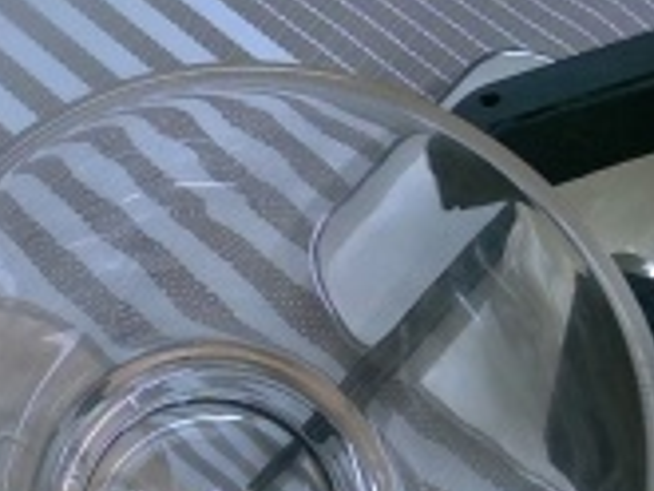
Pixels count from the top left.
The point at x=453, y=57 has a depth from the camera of 0.36 metres.
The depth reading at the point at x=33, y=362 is 0.10 metres.
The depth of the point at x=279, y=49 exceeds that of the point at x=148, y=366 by 0.22 metres.
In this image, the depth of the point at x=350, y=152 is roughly 0.09 metres.
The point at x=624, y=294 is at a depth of 0.08 metres.
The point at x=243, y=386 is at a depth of 0.12 metres.
